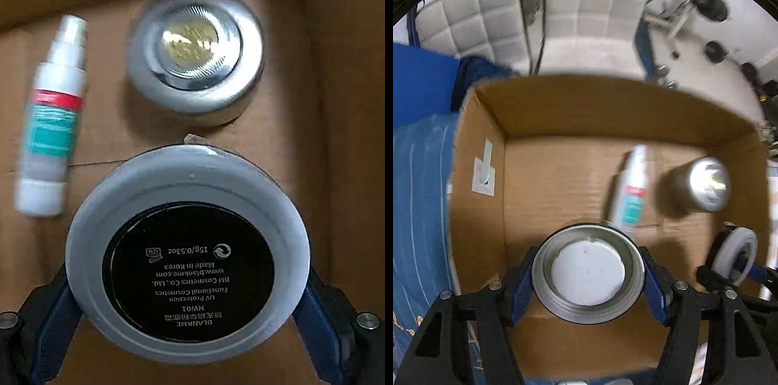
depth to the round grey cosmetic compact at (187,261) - 86mm
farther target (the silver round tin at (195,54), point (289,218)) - The silver round tin at (195,54)
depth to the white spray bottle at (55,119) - 181mm
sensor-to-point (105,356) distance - 183mm
